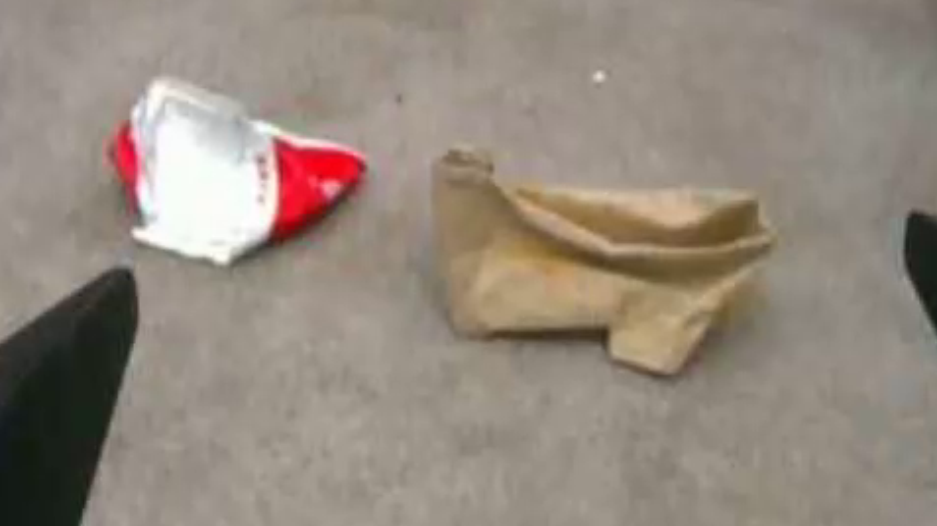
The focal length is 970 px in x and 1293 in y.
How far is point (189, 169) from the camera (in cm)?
59.5
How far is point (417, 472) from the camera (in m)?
0.471
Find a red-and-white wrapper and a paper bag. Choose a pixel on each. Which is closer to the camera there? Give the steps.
Red-and-white wrapper: at (220, 171), depth ≈ 59.3 cm
Paper bag: at (594, 260), depth ≈ 53.2 cm
Depths: 53.2 < 59.3
Closer: paper bag
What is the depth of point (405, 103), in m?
0.714
